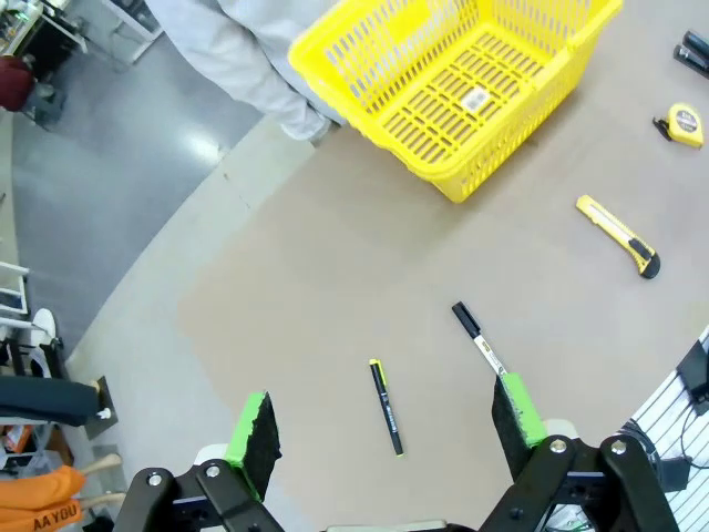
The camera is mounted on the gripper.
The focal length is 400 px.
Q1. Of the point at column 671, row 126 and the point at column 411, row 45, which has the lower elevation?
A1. It's the point at column 671, row 126.

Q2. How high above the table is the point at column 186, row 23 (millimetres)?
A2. Its height is 217 mm.

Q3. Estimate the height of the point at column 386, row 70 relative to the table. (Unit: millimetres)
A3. It's 75 mm up.

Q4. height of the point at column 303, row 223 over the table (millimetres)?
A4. It's 0 mm up.

